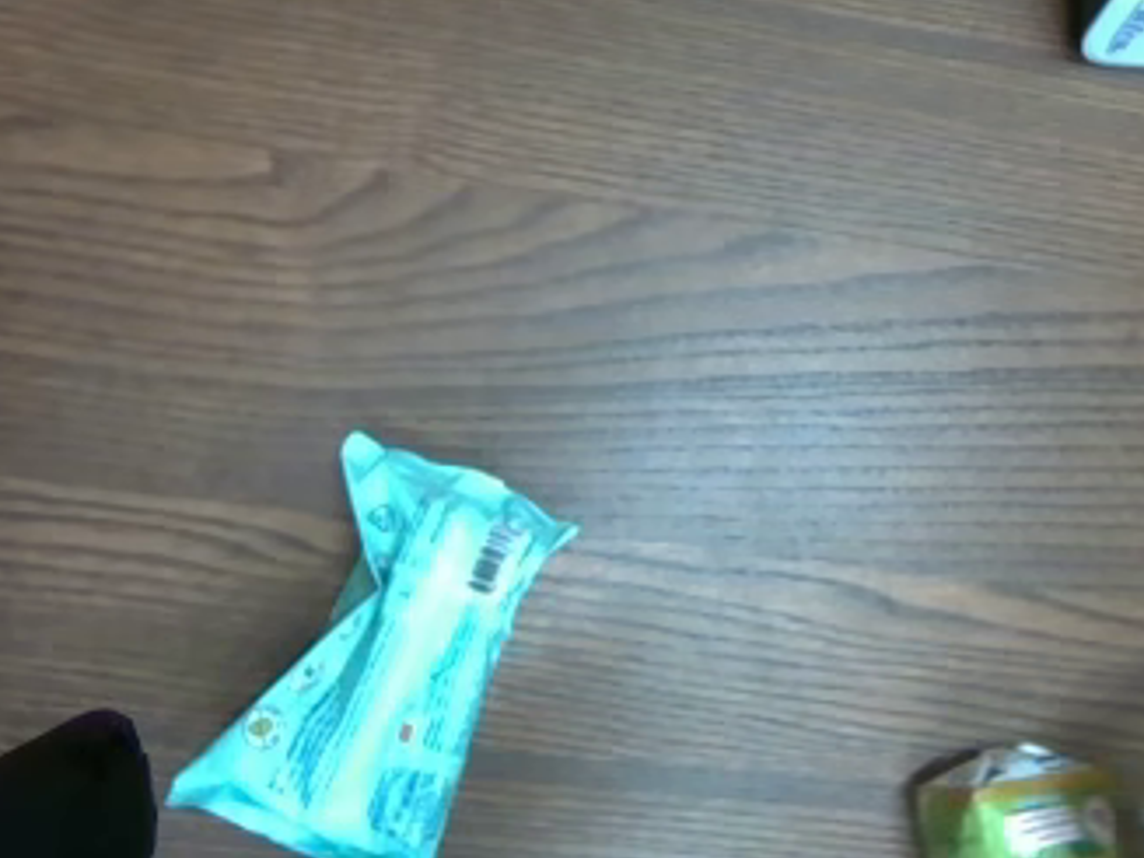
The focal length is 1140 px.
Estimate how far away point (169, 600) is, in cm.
36.7
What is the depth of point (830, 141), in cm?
43.5
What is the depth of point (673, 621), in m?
0.393
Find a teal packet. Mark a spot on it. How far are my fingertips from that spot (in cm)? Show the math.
Where the fingertips would meet: at (718, 781), depth ≈ 9.5 cm
Teal packet: at (330, 772), depth ≈ 33.5 cm
Forward = object depth - fingertip depth = 33.5 - 9.5 = 24.0 cm
Right of the fingertips ≈ -11.7 cm
Down from the fingertips ≈ 8.3 cm
Straight-line distance = sqrt(forward^2 + right^2 + down^2) = sqrt(24.0^2 + (-11.7)^2 + 8.3^2) = 28.0 cm
